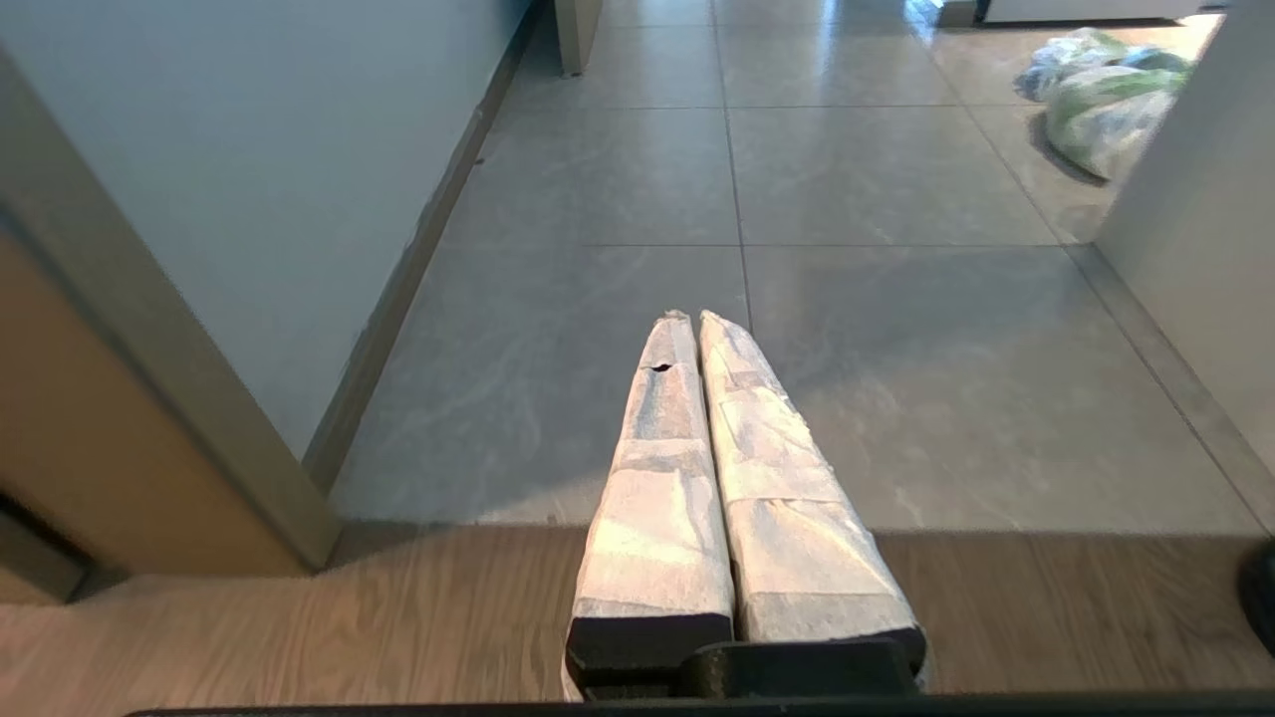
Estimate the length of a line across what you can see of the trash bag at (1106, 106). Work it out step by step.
Actual span ≈ 24.2 cm
Edge pixels: (1072, 161), (1130, 68)
Apparent span = √((1130 - 1072)² + (161 - 68)²) = 110 px
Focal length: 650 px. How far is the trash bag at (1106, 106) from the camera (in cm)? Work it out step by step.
Distance from the camera = focal length · actual span / apparent span = 650 · 24.2 / 110 = 143.0 cm
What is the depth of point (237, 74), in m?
0.705
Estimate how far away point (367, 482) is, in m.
0.908
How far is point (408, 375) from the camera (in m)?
1.049
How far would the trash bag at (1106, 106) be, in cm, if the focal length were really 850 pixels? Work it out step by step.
Distance from the camera = focal length · actual span / apparent span = 850 · 24.2 / 110 = 187.0 cm
